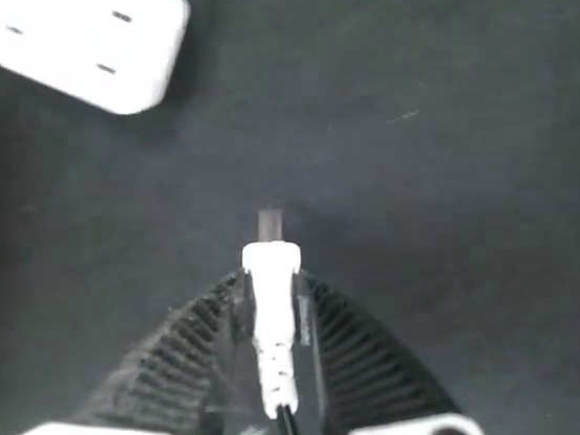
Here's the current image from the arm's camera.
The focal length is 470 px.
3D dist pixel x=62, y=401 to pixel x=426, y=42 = 6.3 inches
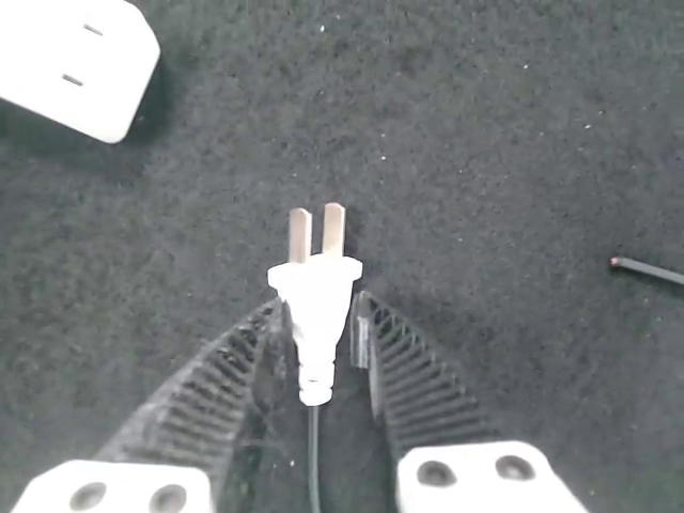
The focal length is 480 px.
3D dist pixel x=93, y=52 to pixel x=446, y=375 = 3.9 inches
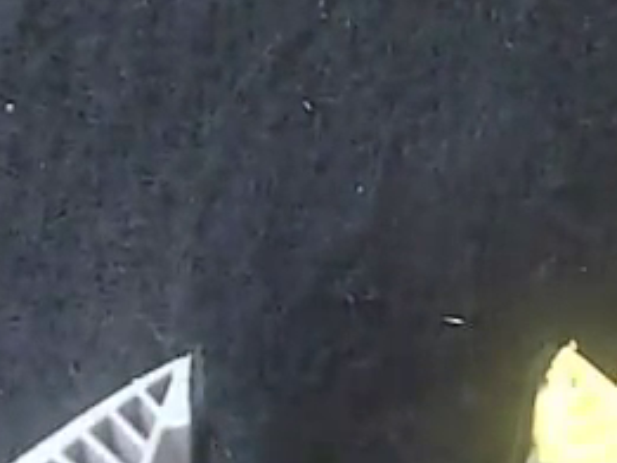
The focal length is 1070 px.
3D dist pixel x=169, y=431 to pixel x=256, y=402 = 1.5 inches
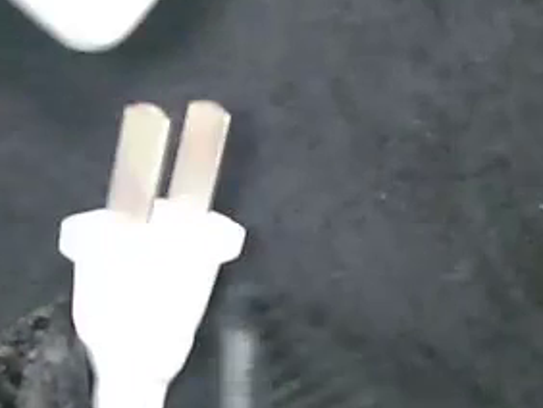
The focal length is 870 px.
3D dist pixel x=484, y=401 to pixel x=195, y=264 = 2.0 inches
